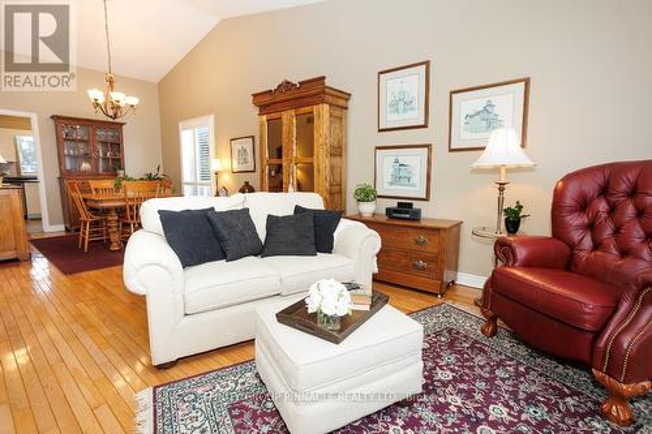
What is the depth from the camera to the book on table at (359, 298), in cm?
157.3
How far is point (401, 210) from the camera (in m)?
3.12
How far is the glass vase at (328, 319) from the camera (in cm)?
137.8
